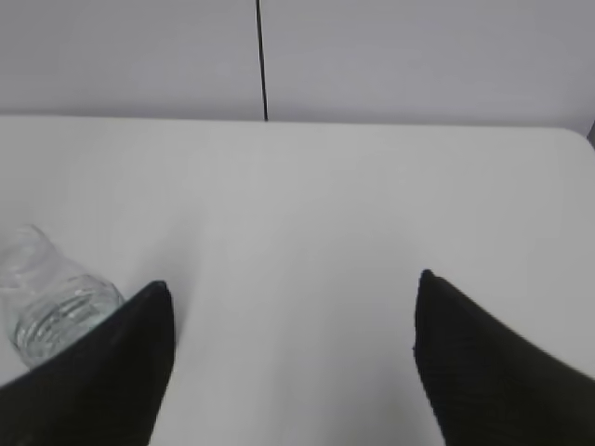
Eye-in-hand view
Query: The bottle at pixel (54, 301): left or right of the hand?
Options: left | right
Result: left
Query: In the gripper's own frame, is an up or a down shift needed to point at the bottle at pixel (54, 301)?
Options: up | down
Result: down
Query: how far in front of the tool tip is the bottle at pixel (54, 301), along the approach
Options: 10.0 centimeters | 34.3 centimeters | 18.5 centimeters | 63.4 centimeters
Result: 10.0 centimeters
